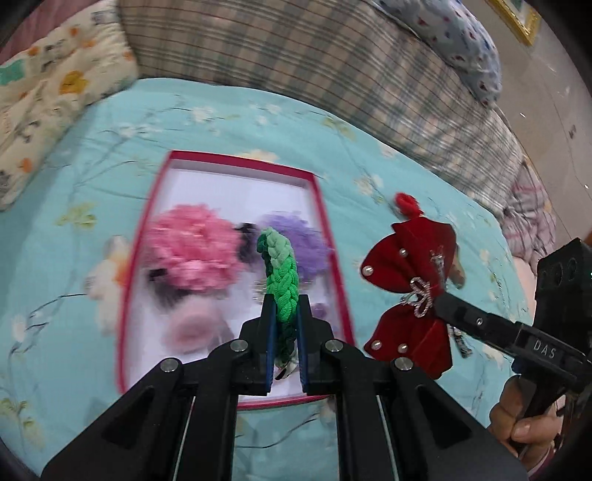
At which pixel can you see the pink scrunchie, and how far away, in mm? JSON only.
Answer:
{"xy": [192, 252], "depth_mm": 183}

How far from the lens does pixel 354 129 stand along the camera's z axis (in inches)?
17.20

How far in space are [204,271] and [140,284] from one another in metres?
0.074

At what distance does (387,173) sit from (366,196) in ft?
0.331

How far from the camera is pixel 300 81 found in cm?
38.8

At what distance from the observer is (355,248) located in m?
0.318

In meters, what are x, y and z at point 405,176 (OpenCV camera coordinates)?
(0.273, -0.150, 0.451)

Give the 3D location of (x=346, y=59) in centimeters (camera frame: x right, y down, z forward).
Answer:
(12.3, -36.9, 33.8)

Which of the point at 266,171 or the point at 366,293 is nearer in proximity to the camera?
the point at 366,293

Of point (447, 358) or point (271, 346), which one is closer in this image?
point (271, 346)

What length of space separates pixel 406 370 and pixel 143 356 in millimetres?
196

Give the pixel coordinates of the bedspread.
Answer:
[66, 296]

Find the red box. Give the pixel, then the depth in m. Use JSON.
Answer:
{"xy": [333, 259], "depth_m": 0.258}

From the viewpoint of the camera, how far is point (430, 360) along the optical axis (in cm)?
13.2

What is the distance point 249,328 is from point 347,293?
197mm

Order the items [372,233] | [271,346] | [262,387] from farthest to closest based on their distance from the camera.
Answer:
[372,233]
[271,346]
[262,387]

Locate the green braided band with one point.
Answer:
(281,274)

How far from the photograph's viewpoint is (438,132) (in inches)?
18.28

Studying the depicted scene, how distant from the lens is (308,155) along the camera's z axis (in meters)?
0.375

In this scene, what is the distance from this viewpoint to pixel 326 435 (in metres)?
0.157

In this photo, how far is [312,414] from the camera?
0.551 feet
